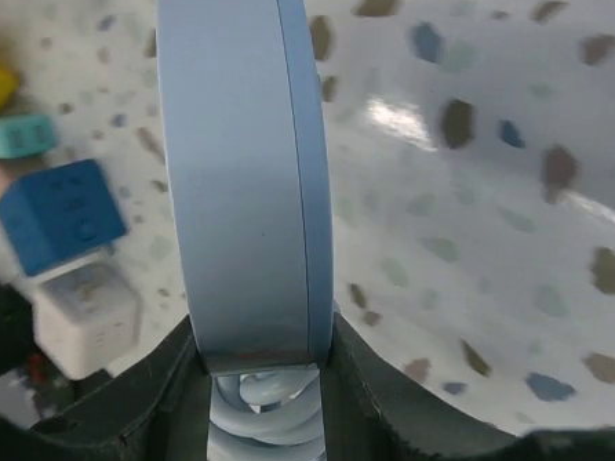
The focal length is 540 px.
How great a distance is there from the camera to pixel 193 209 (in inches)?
3.75

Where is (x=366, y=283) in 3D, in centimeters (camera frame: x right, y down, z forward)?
(2.8, 2.6, 26.4)

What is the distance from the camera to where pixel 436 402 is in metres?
0.09

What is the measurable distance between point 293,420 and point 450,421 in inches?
3.58

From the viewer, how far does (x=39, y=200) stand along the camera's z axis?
33.5cm

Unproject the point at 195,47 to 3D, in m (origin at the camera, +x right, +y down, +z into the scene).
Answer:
(-0.020, -0.032, 0.097)

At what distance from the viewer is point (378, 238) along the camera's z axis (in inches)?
9.89

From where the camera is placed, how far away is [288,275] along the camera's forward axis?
0.10 metres

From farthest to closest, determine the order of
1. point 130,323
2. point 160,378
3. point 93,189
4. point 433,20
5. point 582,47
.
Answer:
point 130,323 > point 93,189 > point 433,20 > point 582,47 > point 160,378

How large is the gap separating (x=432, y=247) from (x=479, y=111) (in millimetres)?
60

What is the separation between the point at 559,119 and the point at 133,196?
0.26m

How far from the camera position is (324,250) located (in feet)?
0.33

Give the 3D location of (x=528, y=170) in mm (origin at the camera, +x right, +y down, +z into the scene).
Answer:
(80, -22, 203)

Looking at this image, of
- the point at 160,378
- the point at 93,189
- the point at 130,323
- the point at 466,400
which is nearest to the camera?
the point at 160,378

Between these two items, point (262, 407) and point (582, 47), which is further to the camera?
point (582, 47)

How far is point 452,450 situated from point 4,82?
432 millimetres

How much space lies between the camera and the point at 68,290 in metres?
0.38

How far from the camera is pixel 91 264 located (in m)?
0.40

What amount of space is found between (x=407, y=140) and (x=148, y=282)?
0.759 ft

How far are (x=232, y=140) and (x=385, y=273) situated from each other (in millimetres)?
172

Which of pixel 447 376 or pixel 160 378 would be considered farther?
pixel 447 376

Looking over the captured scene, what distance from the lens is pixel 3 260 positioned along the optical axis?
0.54 m

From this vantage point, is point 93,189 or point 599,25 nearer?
point 599,25
